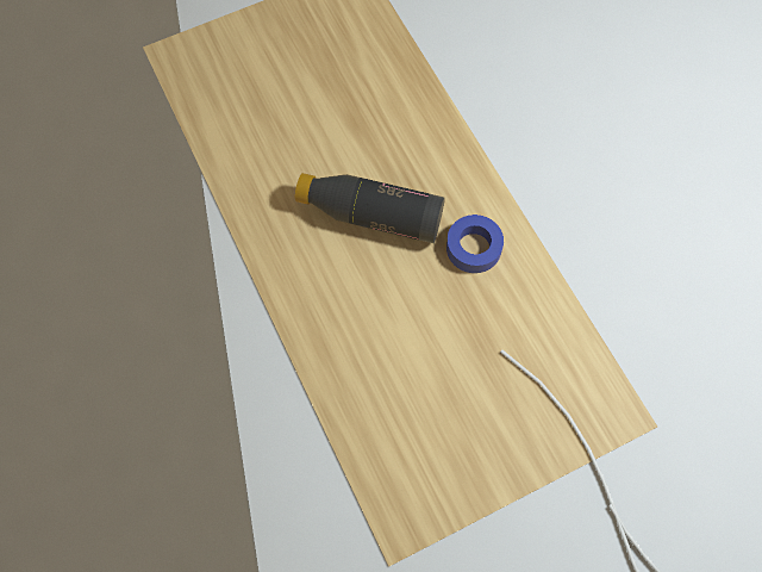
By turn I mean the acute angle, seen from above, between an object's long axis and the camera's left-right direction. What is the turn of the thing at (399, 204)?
15 degrees.
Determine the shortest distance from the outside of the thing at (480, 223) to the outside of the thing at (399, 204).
1.2 centimetres.
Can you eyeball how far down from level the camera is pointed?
67 degrees.
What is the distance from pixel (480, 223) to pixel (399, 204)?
8.7 centimetres.
